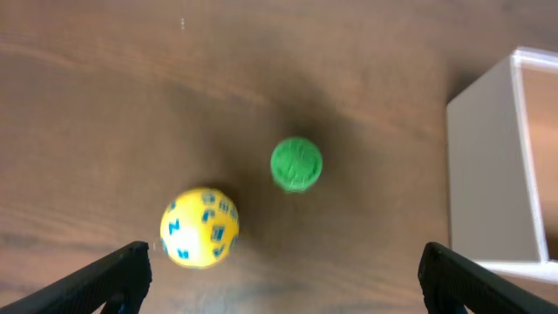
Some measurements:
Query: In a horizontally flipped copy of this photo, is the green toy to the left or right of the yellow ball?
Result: left
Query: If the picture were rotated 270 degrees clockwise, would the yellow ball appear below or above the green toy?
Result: below
